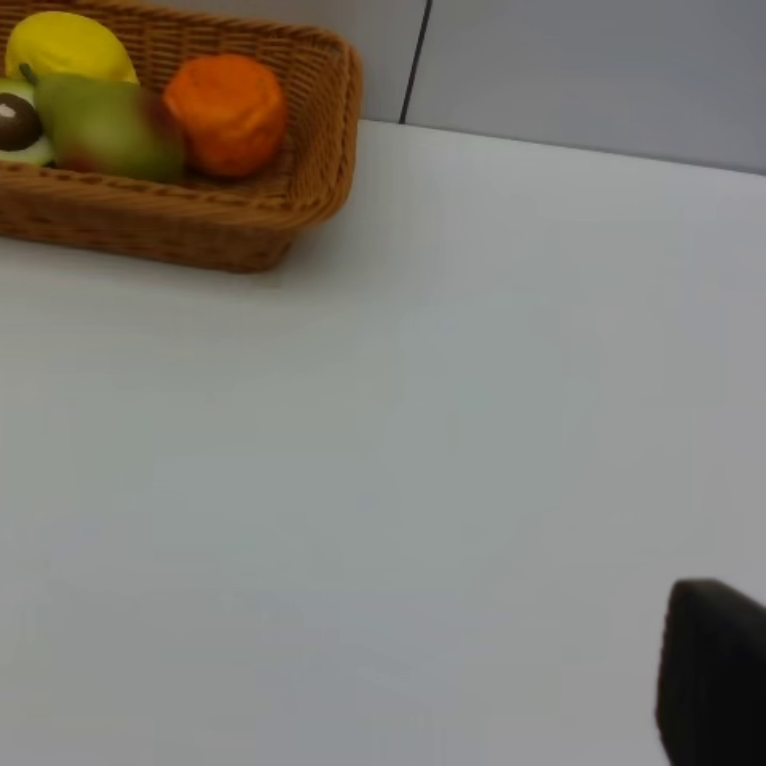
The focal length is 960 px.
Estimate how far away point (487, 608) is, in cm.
42.0
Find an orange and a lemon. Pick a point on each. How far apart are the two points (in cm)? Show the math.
Orange: at (229, 104), depth: about 54.9 cm
Lemon: at (58, 43), depth: about 56.0 cm
Difference across the image: about 10.6 cm
Depth difference = 56.0 - 54.9 = 1.1 cm
Straight-line distance = sqrt(difference across the image^2 + depth difference^2) = sqrt(10.6^2 + 1.1^2) = 10.7 cm
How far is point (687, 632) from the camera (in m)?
0.113
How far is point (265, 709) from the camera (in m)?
0.381
